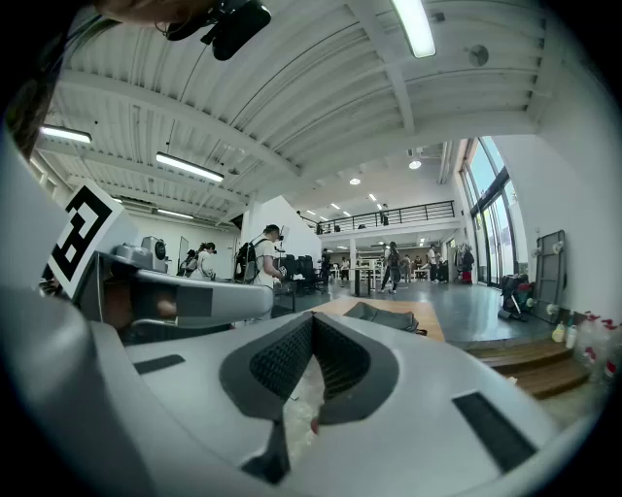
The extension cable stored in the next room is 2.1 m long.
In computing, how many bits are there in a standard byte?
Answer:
Eight bits
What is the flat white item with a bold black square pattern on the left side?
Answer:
It is a fiducial marker, a printed tag used for visual tracking.
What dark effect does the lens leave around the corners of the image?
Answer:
Black, rounded vignetting
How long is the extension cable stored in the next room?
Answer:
2.1 m
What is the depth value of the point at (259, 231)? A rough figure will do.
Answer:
3.7 m.
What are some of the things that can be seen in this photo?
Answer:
Gripper jaws, several people, a wooden table, a balcony with a railing, ceiling lights, tall windows and some bottles.
